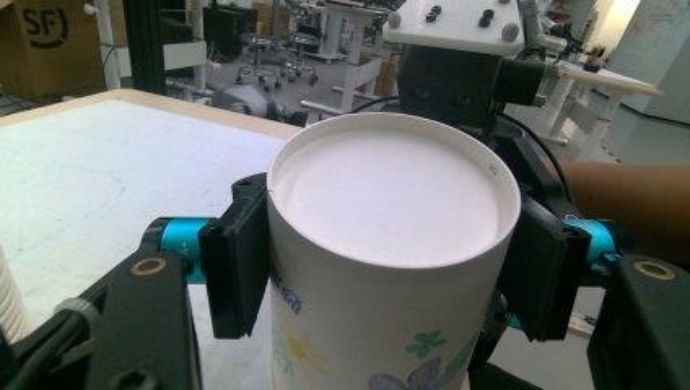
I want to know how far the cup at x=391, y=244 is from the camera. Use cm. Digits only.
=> 7.9
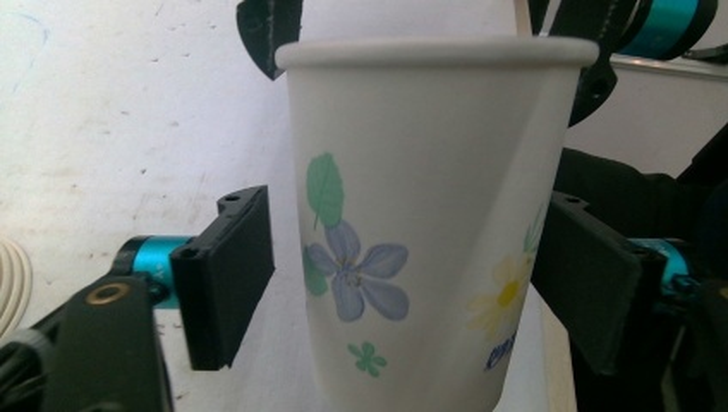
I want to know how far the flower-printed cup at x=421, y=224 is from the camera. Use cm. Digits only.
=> 5.5
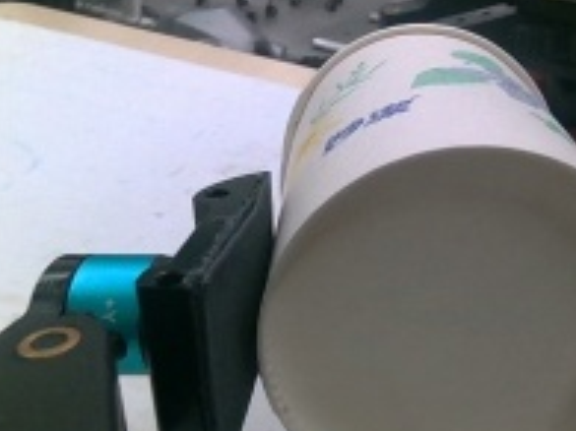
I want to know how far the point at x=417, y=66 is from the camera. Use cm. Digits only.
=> 10.9
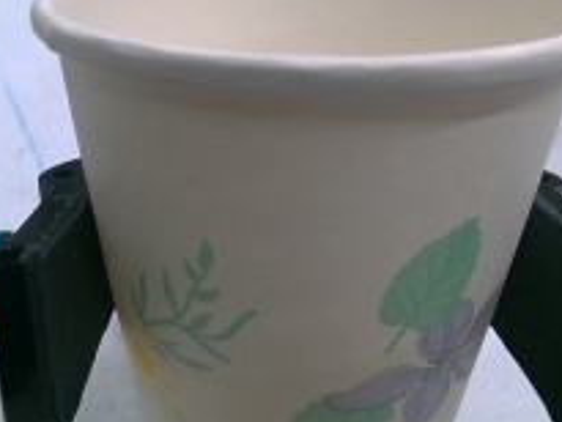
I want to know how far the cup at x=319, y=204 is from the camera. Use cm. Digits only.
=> 5.9
